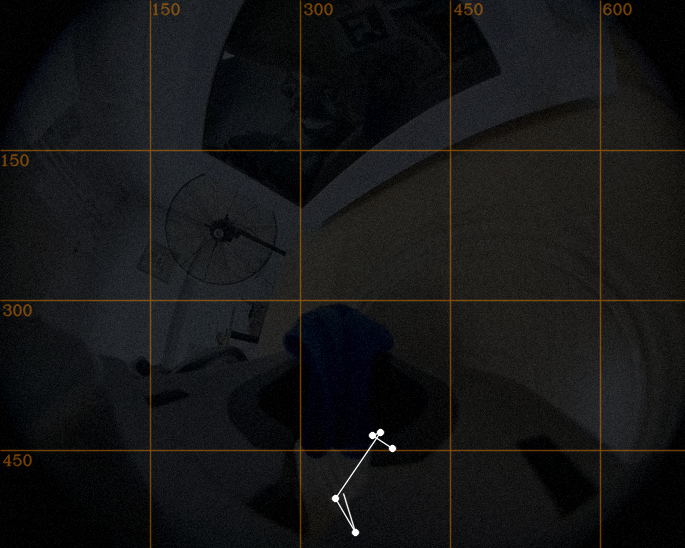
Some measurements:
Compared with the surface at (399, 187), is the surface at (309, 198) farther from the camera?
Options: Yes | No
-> Yes
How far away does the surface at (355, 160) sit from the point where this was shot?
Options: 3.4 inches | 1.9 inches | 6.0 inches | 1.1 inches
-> 6.0 inches
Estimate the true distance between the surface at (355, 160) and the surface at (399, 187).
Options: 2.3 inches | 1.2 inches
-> 2.3 inches
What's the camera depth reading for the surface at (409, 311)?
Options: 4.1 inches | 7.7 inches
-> 4.1 inches
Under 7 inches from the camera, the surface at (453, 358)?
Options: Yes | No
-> Yes
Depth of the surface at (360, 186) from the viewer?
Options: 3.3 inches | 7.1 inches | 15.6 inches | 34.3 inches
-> 7.1 inches
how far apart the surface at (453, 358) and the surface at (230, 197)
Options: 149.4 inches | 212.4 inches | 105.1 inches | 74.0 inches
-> 74.0 inches
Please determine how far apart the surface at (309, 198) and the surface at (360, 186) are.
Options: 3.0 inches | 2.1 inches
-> 3.0 inches
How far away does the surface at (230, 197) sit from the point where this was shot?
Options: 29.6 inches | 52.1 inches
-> 52.1 inches
